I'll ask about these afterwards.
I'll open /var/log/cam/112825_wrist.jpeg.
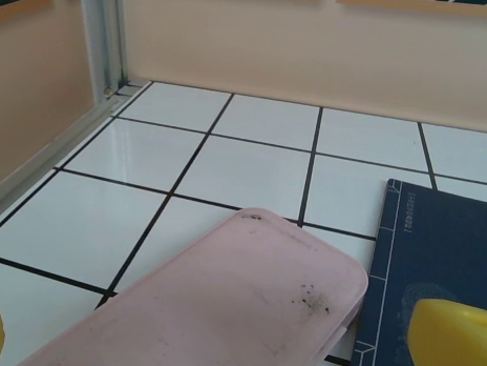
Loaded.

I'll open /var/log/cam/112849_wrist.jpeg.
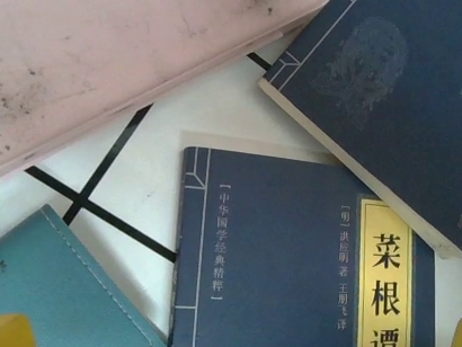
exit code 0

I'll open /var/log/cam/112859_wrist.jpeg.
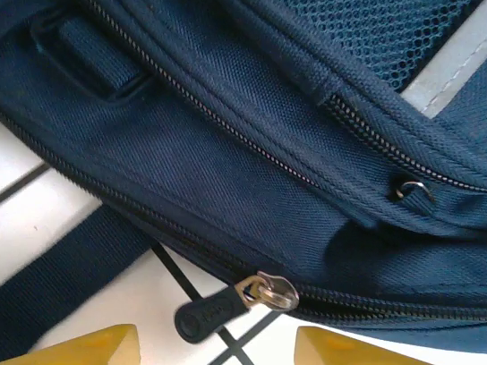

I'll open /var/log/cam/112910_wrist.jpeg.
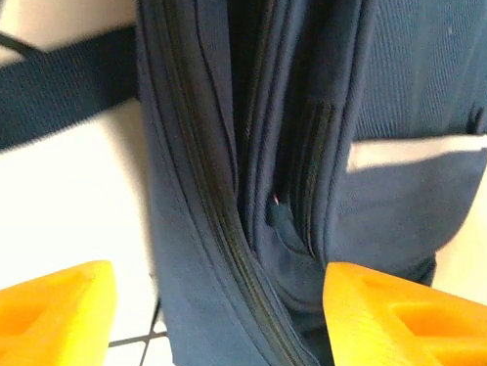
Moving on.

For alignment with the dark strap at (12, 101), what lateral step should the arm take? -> left 61mm
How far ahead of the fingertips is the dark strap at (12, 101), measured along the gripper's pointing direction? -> about 36mm
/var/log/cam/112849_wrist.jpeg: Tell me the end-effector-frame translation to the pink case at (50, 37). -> left 67mm / up 46mm / forward 91mm
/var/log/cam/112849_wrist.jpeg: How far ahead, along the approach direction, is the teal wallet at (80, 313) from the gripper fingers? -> about 50mm
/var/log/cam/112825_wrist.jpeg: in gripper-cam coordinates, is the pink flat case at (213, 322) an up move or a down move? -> down
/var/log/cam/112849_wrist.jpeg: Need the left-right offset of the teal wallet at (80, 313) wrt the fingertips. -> left 57mm
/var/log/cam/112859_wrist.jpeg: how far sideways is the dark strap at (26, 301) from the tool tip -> left 67mm
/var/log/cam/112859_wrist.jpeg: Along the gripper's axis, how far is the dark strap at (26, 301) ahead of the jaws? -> about 27mm
